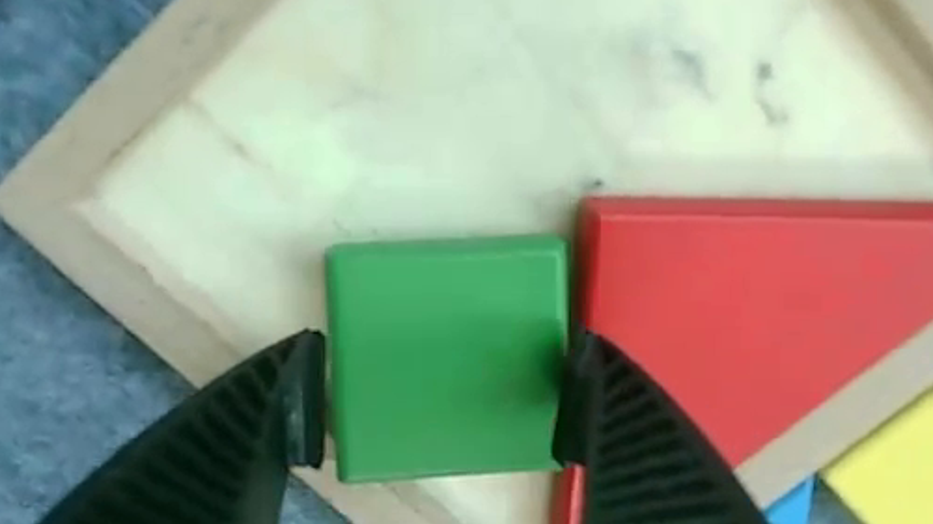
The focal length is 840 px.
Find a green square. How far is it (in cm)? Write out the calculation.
Location: (446, 349)
Edges: (445, 238), (456, 473)
Size in the image = √((456 − 445)² + (473 − 238)²) = 235 px
Physical size ≈ 3.5 cm
Distance from the camera = focal length × physical size ÷ size in the image = 840 × 3.5 ÷ 235 = 12.5 cm
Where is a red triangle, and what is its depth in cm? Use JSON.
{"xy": [754, 301], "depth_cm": 12.1}
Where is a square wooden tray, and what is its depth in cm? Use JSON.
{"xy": [191, 36], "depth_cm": 11.1}
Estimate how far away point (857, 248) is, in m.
0.119
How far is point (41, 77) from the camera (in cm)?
12.0
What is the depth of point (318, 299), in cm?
12.9
